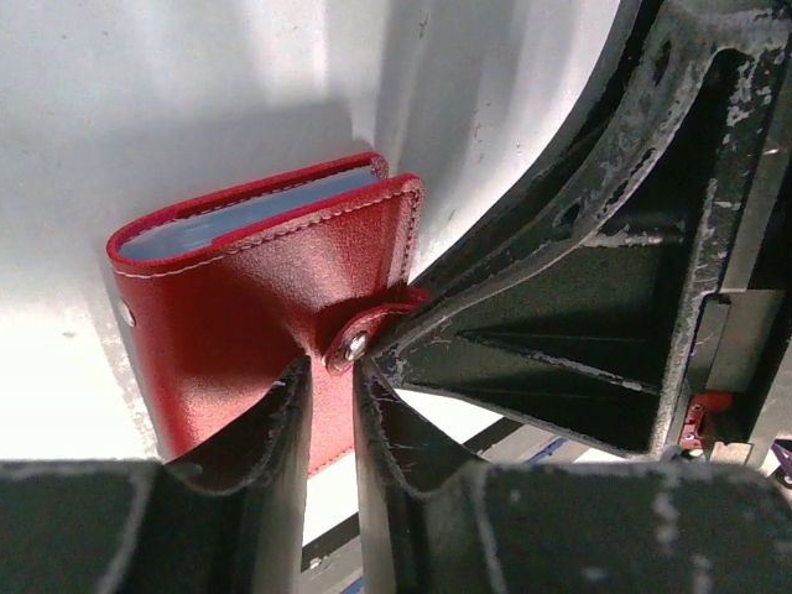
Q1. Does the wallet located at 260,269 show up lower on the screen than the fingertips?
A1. no

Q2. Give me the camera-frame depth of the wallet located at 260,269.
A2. 12.5 centimeters

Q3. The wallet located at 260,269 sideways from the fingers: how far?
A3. left by 1.6 centimeters

